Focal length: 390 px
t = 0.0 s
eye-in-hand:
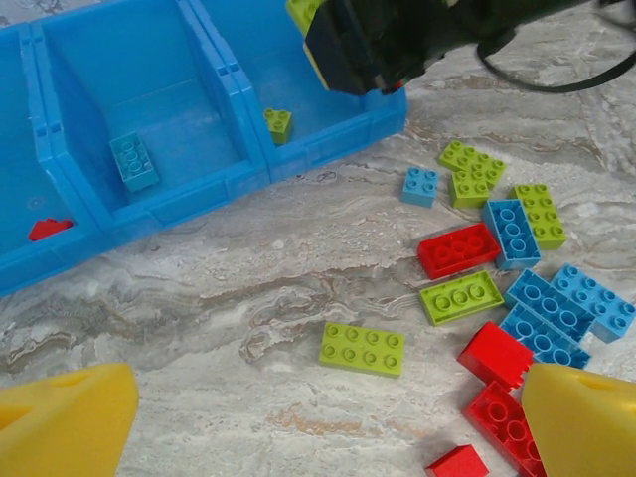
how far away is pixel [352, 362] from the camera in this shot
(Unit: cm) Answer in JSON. {"value_cm": 30.1}
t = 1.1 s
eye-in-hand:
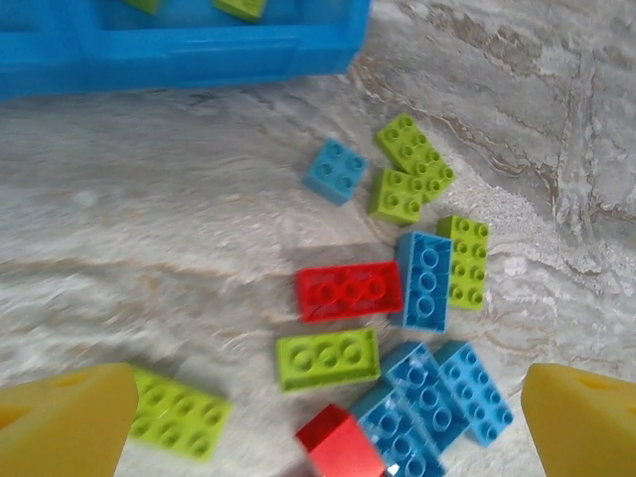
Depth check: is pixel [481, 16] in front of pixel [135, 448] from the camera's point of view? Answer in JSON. {"value": false}
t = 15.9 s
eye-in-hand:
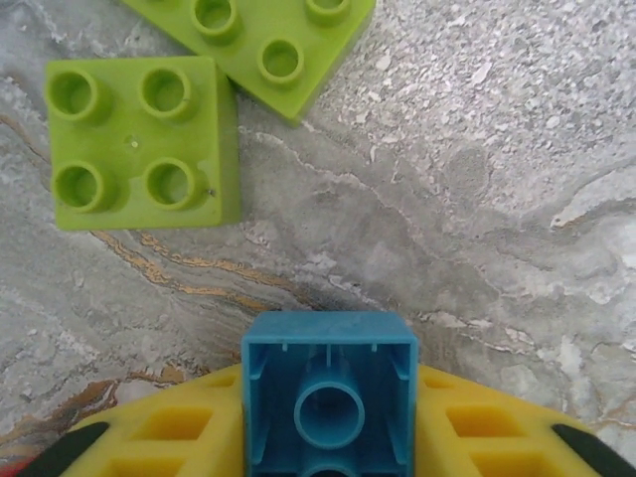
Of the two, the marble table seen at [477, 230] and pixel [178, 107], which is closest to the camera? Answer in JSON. {"value": "pixel [178, 107]"}
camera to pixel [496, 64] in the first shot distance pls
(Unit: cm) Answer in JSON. {"value_cm": 49.8}
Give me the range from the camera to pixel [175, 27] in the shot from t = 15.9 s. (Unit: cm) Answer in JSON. {"value_cm": 8.0}
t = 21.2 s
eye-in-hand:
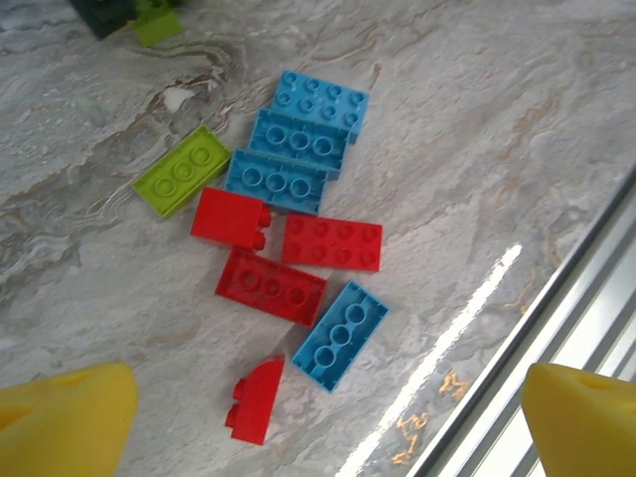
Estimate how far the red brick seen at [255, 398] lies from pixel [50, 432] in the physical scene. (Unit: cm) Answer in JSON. {"value_cm": 16.5}
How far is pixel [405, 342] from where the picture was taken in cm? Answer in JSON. {"value_cm": 26.4}
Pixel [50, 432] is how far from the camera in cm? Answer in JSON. {"value_cm": 6.6}
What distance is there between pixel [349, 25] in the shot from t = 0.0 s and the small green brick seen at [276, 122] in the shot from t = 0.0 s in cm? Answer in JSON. {"value_cm": 21.5}
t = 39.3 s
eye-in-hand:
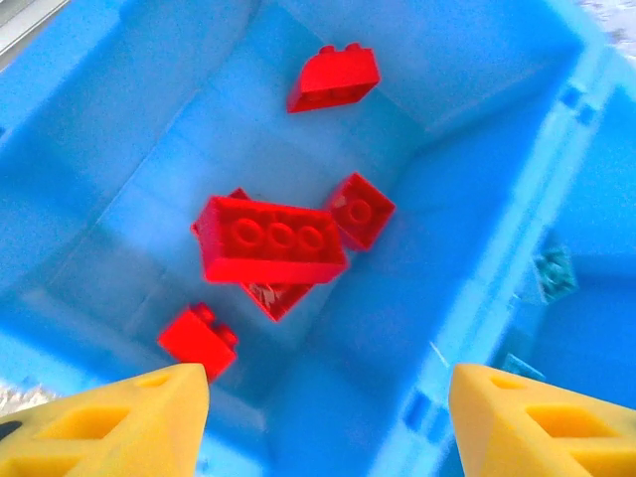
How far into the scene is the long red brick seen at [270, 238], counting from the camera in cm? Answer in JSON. {"value_cm": 17.0}
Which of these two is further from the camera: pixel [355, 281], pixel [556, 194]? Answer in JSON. {"value": "pixel [355, 281]"}
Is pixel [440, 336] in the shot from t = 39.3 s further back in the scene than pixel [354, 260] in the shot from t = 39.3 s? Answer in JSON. {"value": false}
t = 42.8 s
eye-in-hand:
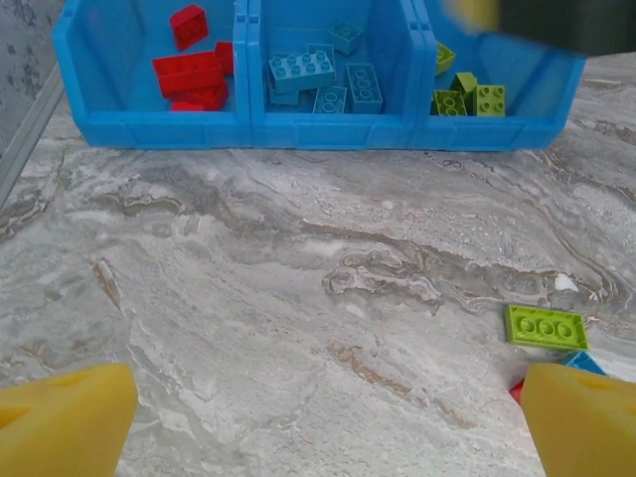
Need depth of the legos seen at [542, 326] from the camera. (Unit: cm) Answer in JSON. {"value_cm": 33.0}
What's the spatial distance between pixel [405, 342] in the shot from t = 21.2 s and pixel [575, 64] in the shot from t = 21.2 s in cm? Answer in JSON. {"value_cm": 26.3}
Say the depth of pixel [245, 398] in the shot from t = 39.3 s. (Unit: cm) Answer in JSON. {"value_cm": 21.3}
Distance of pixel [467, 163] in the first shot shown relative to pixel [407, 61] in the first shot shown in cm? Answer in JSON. {"value_cm": 20.4}
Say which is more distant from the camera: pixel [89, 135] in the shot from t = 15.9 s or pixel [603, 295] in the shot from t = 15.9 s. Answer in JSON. {"value": "pixel [603, 295] in the shot from t = 15.9 s"}
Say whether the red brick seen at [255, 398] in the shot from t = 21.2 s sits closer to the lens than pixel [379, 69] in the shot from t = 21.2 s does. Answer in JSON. {"value": true}
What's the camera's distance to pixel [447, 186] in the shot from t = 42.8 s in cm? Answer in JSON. {"value_cm": 40.5}
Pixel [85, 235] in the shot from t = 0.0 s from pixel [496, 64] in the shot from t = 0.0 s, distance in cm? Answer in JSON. {"value_cm": 50.8}
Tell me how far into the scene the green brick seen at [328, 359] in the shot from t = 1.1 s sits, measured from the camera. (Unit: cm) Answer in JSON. {"value_cm": 24.3}
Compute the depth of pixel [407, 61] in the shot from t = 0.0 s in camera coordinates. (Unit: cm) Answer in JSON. {"value_cm": 22.8}
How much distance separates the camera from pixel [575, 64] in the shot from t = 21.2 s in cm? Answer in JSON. {"value_cm": 31.2}
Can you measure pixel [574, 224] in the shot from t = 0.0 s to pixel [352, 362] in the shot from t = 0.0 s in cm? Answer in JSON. {"value_cm": 25.9}
